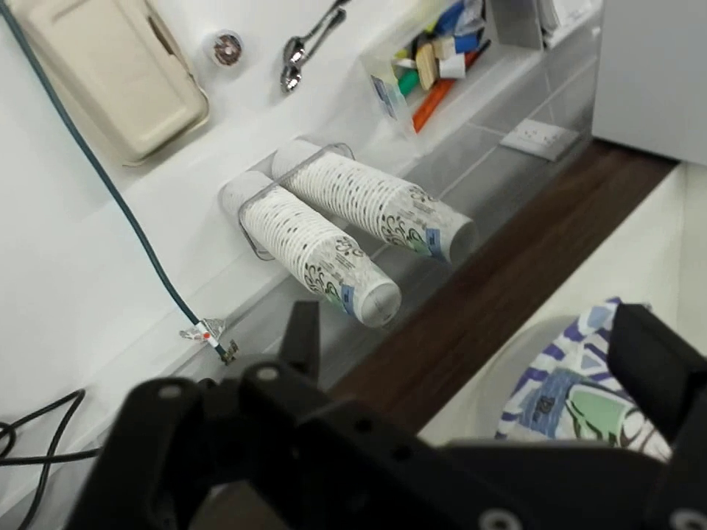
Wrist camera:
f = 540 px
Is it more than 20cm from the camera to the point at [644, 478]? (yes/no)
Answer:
No
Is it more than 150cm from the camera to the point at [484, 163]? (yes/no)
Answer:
No
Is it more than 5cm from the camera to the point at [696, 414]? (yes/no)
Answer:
Yes
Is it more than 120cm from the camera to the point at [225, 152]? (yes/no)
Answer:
No
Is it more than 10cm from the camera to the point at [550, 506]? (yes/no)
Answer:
No
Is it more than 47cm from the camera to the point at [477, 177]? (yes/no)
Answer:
Yes
